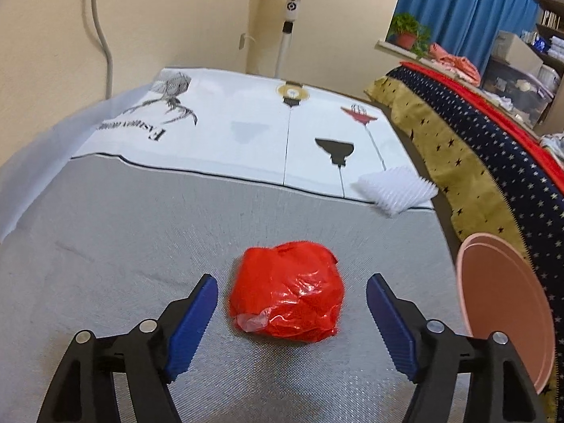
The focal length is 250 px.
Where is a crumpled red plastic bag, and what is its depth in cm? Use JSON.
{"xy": [289, 290], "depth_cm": 14.3}
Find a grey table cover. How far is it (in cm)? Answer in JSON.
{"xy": [113, 256], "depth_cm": 15.4}
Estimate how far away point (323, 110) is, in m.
0.415
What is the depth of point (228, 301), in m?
0.154
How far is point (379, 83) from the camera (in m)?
0.983
